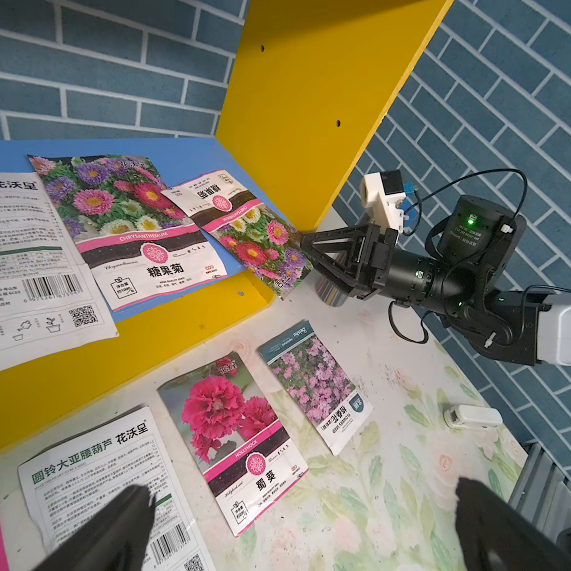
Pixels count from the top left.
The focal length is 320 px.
How much farther forward along the gripper's axis is the overlapped packet at pixel (147, 231) than the fingertips (mm)?
Answer: Approx. 236 millimeters.
Horizontal and vertical move so the jaws point at the overlapped packet at pixel (147, 231) (mm)?
Answer: 146 millimeters to the left / 10 millimeters up.
